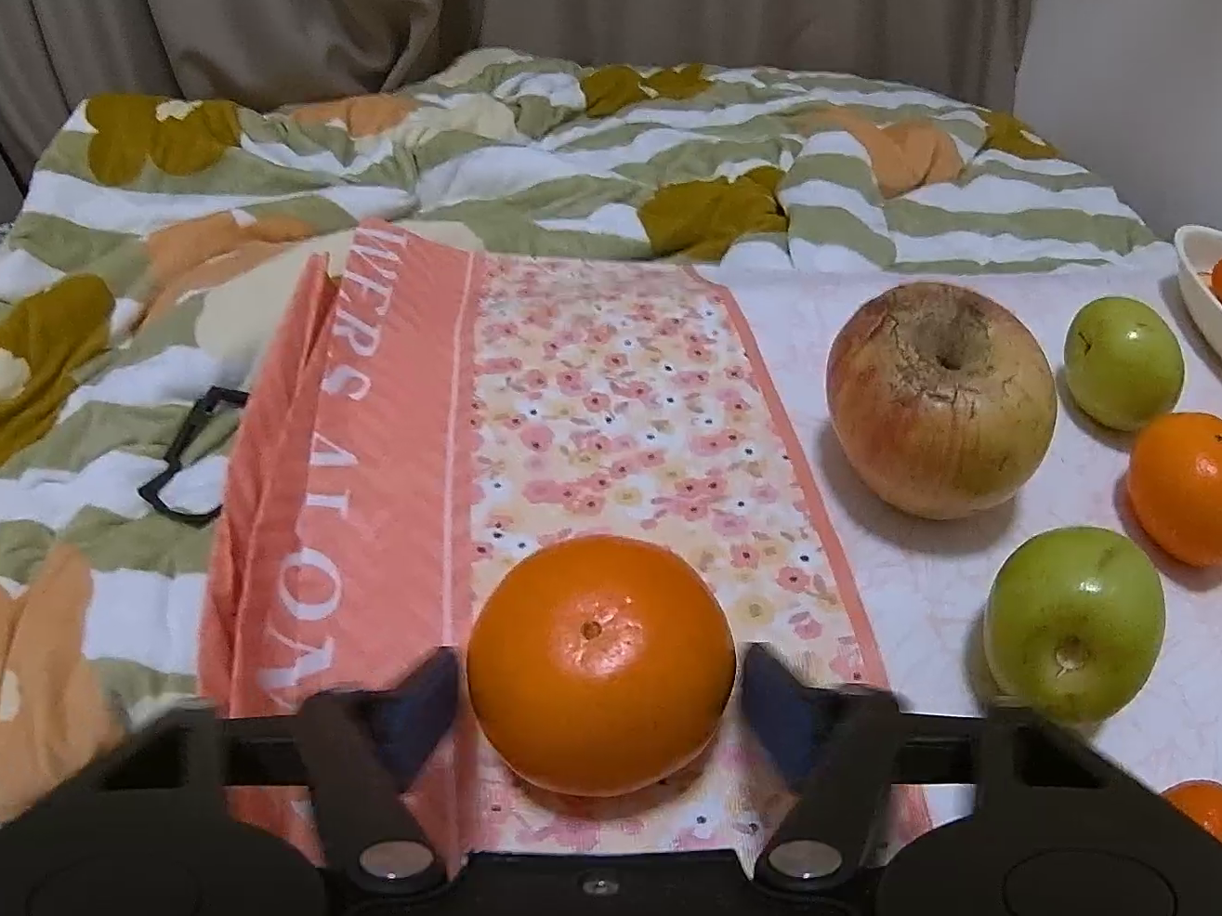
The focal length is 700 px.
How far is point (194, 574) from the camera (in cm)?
42.5
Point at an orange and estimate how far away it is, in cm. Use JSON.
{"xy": [598, 653], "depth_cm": 12.7}
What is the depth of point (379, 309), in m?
0.284
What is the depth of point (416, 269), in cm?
30.9
